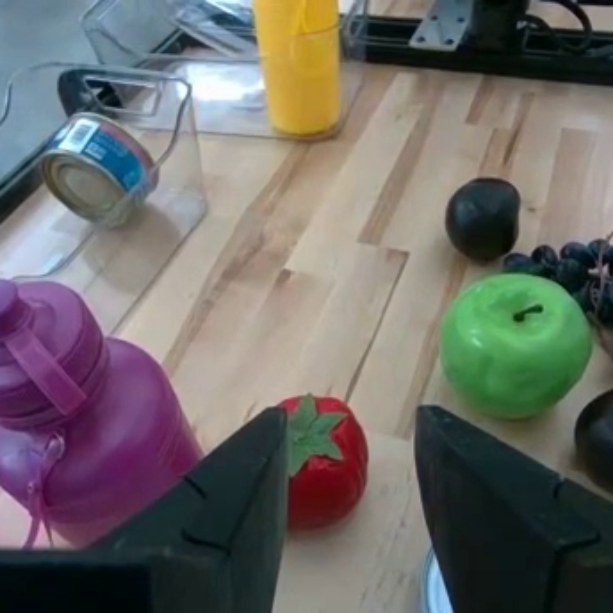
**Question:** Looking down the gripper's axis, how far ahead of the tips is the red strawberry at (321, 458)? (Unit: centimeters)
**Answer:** 14.0 cm.

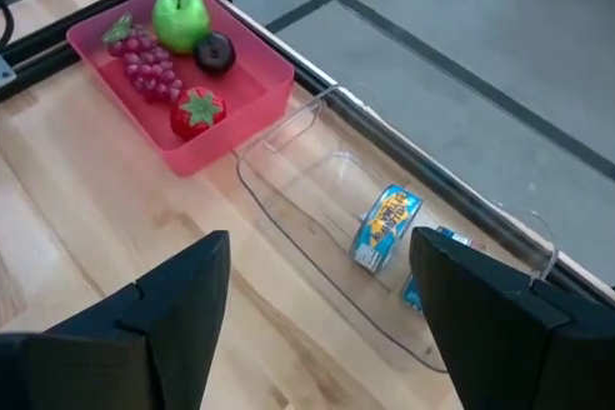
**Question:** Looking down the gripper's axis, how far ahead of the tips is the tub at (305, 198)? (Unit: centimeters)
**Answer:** 33.9 cm.

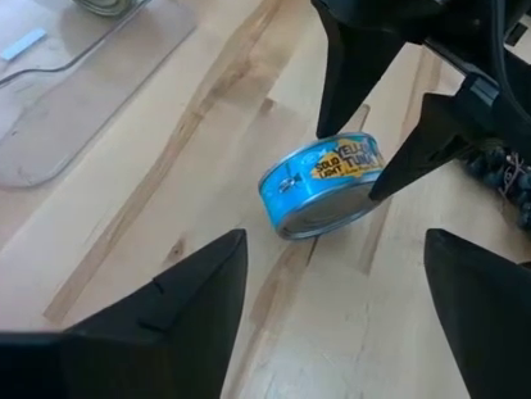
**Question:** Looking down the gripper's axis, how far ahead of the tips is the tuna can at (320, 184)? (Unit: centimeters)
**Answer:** 12.2 cm.

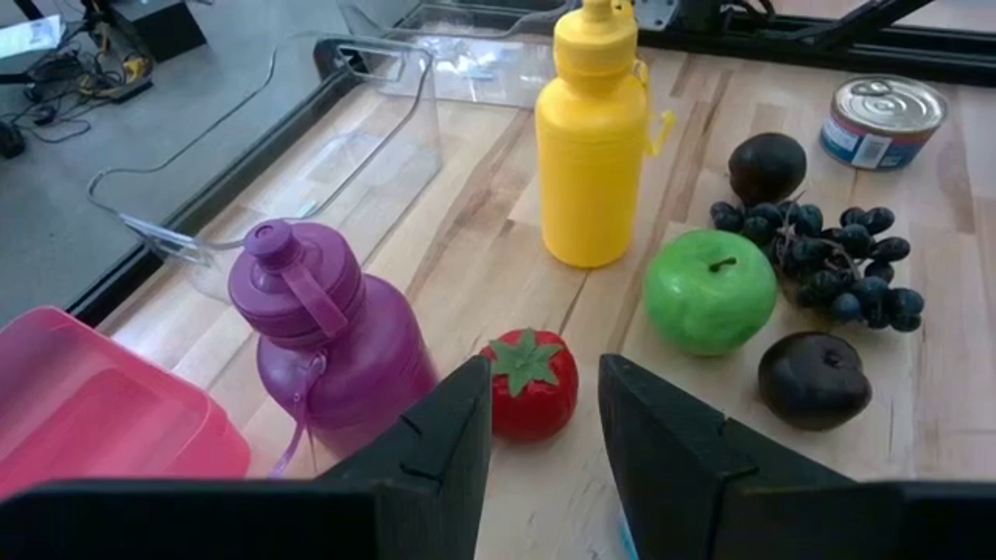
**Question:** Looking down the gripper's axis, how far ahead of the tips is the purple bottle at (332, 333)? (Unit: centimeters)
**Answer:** 6.6 cm.

